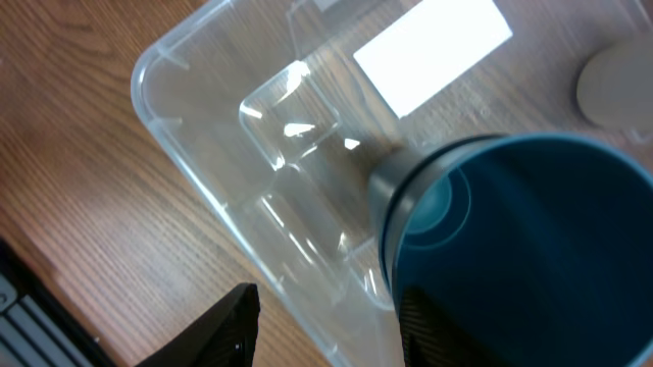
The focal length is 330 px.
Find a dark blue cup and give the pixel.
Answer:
(531,245)

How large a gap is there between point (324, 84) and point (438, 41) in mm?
106

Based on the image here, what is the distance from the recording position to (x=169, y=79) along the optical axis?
0.182m

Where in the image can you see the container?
(195, 144)

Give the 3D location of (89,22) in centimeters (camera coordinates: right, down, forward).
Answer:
(-21.4, -14.5, 29.9)

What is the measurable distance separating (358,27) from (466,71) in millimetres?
104

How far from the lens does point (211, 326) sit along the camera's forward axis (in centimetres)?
6.7

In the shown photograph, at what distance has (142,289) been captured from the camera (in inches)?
12.91

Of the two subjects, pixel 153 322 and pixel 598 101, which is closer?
pixel 598 101

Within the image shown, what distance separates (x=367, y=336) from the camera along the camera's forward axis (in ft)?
1.075

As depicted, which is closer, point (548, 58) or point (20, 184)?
point (548, 58)

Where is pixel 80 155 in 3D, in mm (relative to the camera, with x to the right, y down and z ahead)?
(-233, -25, 314)

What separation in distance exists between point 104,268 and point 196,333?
1.083 ft

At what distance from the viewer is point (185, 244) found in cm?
32.2

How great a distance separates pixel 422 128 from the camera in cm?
29.9

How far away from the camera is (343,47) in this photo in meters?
0.294

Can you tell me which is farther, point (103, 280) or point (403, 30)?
point (103, 280)

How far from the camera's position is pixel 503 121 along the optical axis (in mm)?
298

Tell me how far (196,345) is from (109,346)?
0.365 meters
